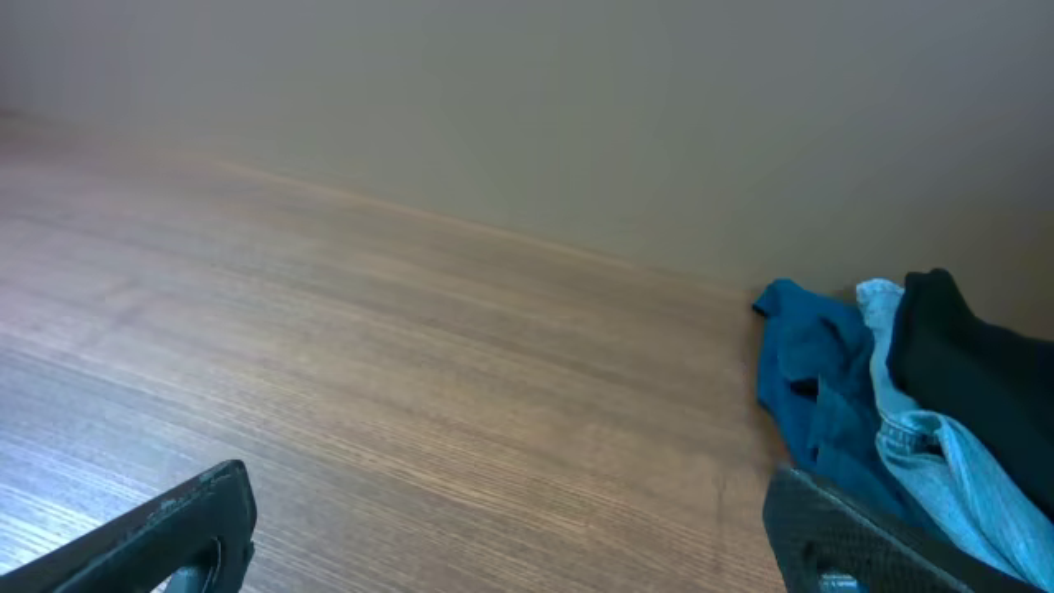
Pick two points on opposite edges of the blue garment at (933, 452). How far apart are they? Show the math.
Physical size ≈ 4.4 cm
Edge pixels: (896, 476), (968, 430)
Size in pixels = √((968 - 896)² + (476 - 430)²) = 85 px
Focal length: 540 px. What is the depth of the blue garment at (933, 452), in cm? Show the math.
Distance from the camera = focal length × physical size / size in pixels = 540 × 4.4 / 85 = 28.0 cm
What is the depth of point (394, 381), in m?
0.380
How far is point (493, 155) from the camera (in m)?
0.605
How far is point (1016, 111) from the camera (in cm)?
45.9
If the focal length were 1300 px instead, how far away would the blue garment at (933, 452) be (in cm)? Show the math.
Distance from the camera = focal length × physical size / size in pixels = 1300 × 4.4 / 85 = 67.3 cm
